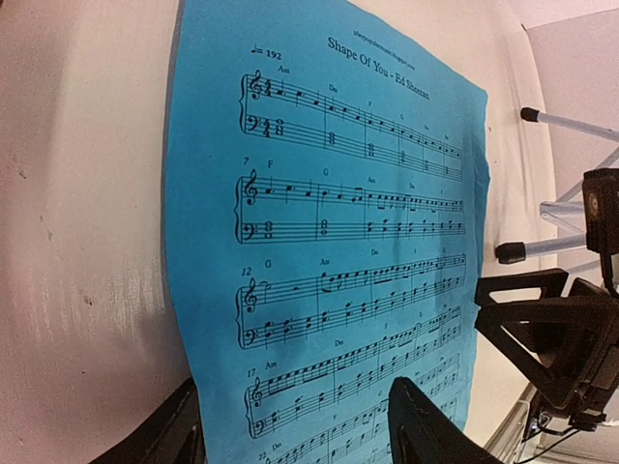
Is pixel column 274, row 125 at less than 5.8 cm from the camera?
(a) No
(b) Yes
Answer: a
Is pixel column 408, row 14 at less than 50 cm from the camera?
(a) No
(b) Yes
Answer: b
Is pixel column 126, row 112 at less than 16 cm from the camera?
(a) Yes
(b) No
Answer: a
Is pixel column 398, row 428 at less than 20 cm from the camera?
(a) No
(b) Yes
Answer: b
